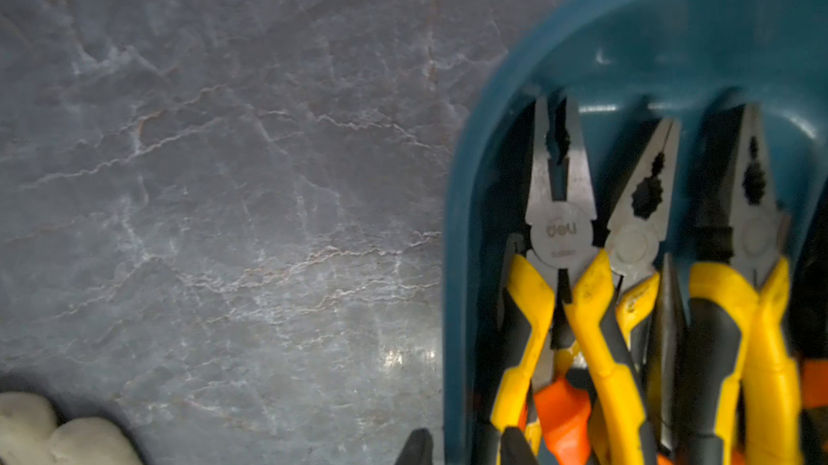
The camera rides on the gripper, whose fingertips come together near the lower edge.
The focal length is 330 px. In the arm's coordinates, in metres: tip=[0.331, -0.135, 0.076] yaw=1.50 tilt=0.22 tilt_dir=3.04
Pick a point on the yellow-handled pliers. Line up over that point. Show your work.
Yellow-handled pliers: pixel (737, 286)
Going straight down, the gripper lands at: (459, 446)
Error right in the image ≈ 0.098 m
Error up in the image ≈ 0.035 m
Image right, in the arm's axes = (cos(yaw), sin(yaw)) = (cos(1.50), sin(1.50)) = (0.071, 0.997)
Image up, in the arm's axes = (-sin(yaw), cos(yaw)) = (-0.997, 0.071)
Move = error right × image right + error up × image up = 0.098 × (0.071, 0.997) + 0.035 × (-0.997, 0.071) = (-0.028, 0.100) m
Target = tip + move = (0.331, -0.135) + (-0.028, 0.100) = (0.303, -0.035) m
Length of the move = √((-0.028)² + 0.100²) = 0.104 m
Already lined up (within 0.02 m)? 0.104 ≥ 0.02, so no
